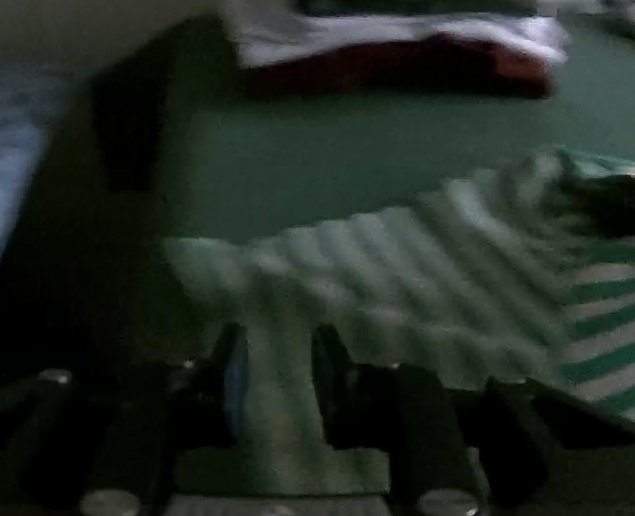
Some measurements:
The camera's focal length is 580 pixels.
How far does the surface at <390, 278> lie from the point of view of this shot? Answer in meters. A rough figure will do.
Answer: 0.28 m or so.
The surface at <265, 510> is how far from the camera? Answer in meters. A rough figure will do.
Answer: The surface at <265, 510> sits about 0.07 m away.
I'd like to know which is nearer the camera: the surface at <163, 273> or the surface at <114, 457>.
Answer: Should be the surface at <114, 457>.
How far away does the surface at <252, 343> sit from the point where this was shot? Answer in meters. A rough figure will do.
Answer: It's about 0.25 m away.
Tell me if the surface at <283, 345> is nearer to the camera than 0.58 m.
Answer: Yep.
How far is the surface at <366, 193> from where the picture was taken? Answer in meters. A rough figure will do.
Answer: 0.33 m, roughly.
Estimate the real-world distance between the surface at <163, 273> and the surface at <283, 345>. Answer in meters. A rough figure will do.
Answer: Around 0.08 m.
